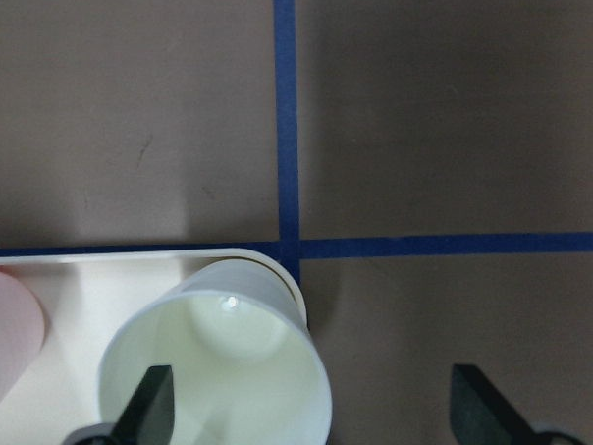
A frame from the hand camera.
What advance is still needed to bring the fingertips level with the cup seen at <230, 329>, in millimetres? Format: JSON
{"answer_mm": 71}
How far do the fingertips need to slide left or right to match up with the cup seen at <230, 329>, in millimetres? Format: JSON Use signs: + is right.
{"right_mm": -39}
